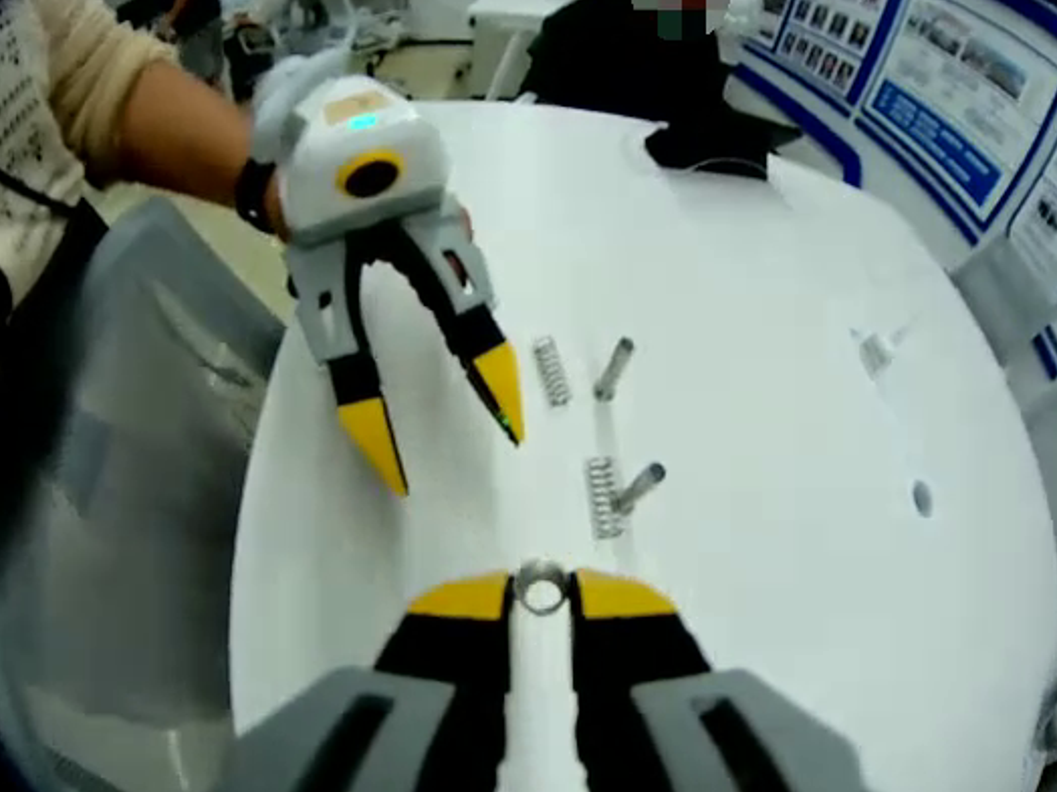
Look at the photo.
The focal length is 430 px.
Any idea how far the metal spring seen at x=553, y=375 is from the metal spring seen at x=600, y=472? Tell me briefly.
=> The metal spring seen at x=553, y=375 and the metal spring seen at x=600, y=472 are 7.7 cm apart.
